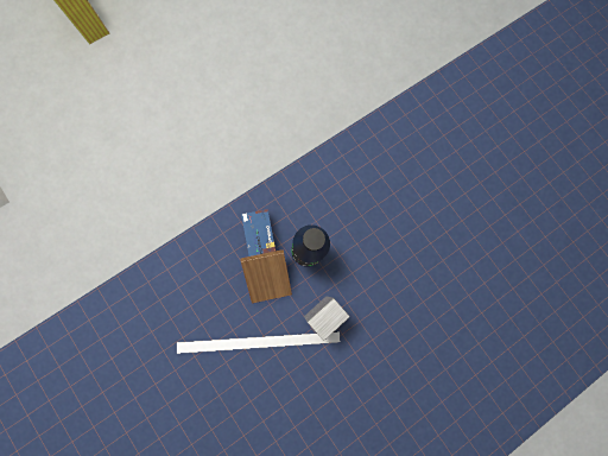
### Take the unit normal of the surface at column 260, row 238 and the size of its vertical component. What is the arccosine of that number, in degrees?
0

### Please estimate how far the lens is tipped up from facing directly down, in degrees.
10

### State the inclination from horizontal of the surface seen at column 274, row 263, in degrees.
36

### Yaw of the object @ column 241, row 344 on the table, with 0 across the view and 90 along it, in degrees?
3

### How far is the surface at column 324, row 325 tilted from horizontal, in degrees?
0

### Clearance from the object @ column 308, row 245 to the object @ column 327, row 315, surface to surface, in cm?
5.9

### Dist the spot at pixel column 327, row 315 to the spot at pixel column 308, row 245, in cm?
12.2

